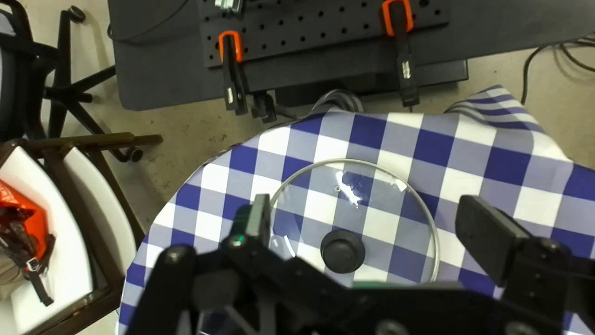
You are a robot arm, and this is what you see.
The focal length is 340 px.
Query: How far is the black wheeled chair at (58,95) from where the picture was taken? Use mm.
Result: Approximately 1397 millimeters.
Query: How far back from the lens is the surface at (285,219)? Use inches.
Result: About 20.5 inches.
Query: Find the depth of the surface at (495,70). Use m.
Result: It's 1.024 meters away.
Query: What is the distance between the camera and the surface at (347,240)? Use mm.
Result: About 445 millimeters from the camera.
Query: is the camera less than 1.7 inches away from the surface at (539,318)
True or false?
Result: False.
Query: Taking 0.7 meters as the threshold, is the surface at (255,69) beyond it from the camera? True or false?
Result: False.
